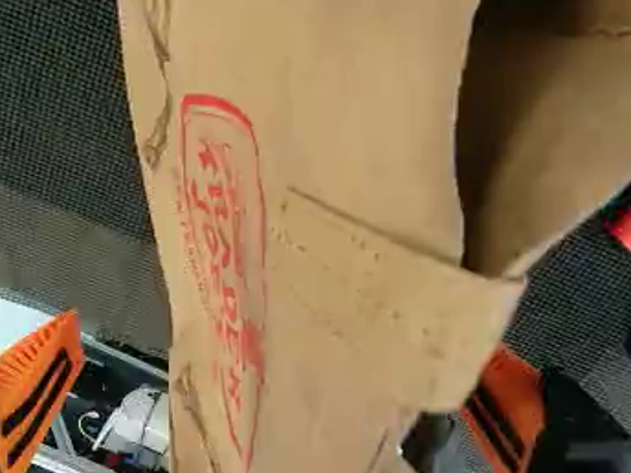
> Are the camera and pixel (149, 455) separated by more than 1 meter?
no
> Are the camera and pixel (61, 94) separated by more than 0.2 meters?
yes
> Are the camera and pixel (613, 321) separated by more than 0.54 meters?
no
